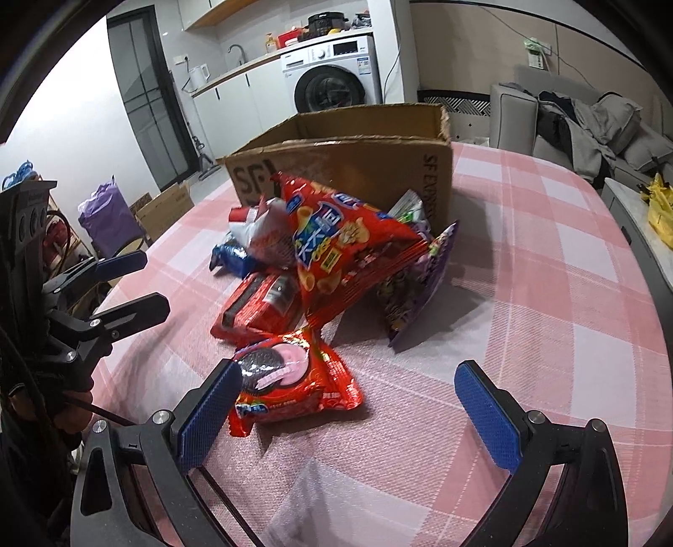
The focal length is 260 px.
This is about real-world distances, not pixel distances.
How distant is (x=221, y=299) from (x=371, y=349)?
0.572 feet

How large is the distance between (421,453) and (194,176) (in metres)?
3.28

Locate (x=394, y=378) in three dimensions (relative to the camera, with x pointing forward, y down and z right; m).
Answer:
(0.178, 0.063, 0.033)

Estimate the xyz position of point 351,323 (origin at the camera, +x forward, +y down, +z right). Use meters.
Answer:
(0.216, 0.027, 0.002)

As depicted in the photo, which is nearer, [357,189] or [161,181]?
[357,189]

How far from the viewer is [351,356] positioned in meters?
0.20

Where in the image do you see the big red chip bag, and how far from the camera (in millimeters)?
(337, 248), 165 millimeters

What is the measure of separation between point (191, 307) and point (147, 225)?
1.45 m

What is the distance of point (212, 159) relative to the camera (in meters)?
2.48

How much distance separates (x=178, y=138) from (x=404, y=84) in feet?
8.00

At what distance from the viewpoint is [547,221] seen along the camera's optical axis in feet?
0.89

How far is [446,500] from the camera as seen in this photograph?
4.44 inches

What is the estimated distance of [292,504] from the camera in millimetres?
124

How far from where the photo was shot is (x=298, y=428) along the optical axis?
6.40 inches

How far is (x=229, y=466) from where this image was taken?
0.471 feet

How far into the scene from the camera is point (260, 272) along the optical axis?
0.875ft

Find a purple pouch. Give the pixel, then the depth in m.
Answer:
(414, 286), 0.188 m

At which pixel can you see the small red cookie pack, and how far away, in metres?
[290, 379], 0.155 metres

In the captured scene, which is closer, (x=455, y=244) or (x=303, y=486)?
(x=303, y=486)

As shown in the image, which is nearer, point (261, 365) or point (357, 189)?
point (261, 365)
